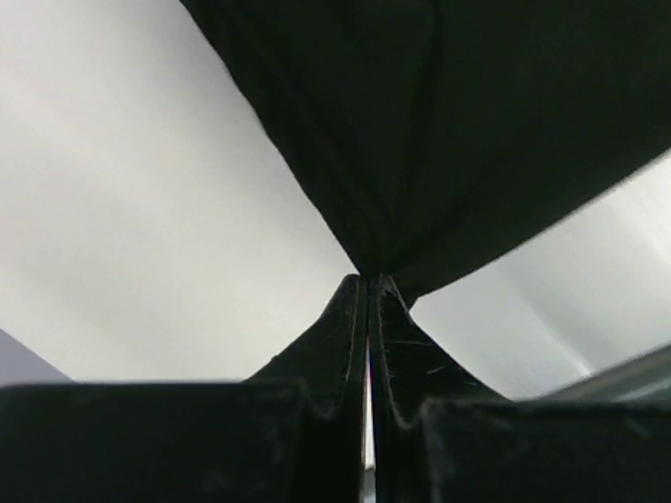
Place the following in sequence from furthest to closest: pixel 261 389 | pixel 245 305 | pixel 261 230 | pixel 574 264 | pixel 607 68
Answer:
pixel 245 305
pixel 261 230
pixel 574 264
pixel 607 68
pixel 261 389

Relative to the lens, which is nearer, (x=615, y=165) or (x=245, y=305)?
(x=615, y=165)

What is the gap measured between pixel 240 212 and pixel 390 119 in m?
0.077

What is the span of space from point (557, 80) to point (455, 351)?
12.7 cm

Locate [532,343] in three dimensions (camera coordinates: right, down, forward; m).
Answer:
(0.084, 0.039, 0.236)

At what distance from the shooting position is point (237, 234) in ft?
0.779

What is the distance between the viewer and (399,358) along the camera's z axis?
0.293 feet

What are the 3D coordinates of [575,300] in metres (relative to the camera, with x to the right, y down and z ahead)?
(0.095, 0.019, 0.217)

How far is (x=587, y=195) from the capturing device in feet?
0.617

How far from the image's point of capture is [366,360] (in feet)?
0.304

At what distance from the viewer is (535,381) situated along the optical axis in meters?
0.249

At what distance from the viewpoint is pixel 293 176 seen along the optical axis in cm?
21.4

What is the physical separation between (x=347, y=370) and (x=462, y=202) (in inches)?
4.83

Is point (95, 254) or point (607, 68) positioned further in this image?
point (95, 254)

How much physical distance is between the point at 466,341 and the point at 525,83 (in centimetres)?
11.7

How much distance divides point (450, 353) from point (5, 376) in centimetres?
26.8

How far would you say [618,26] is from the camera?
0.158 m

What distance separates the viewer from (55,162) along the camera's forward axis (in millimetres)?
237

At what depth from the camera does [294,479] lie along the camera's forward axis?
3.7 centimetres

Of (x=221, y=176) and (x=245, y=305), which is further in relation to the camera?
(x=245, y=305)

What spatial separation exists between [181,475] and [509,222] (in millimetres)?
181

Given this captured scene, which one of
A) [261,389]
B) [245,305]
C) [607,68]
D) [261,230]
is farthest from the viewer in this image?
[245,305]

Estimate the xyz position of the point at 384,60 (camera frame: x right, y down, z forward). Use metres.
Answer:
(0.016, -0.062, 0.178)
